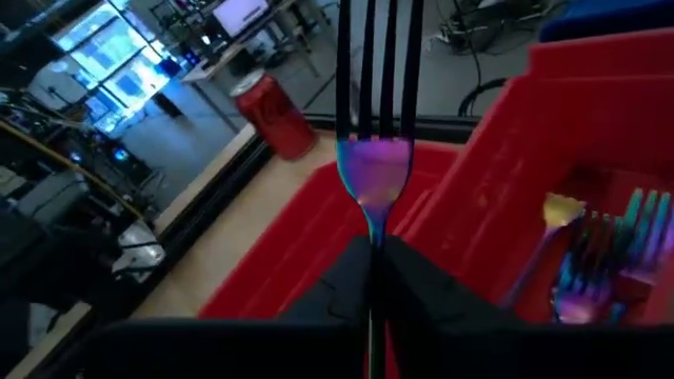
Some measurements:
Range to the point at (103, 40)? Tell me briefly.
358.9 cm, roughly.
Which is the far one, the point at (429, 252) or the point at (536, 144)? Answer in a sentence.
The point at (536, 144) is further.
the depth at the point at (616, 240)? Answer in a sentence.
The point at (616, 240) sits about 19.2 cm away.
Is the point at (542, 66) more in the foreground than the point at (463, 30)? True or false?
true
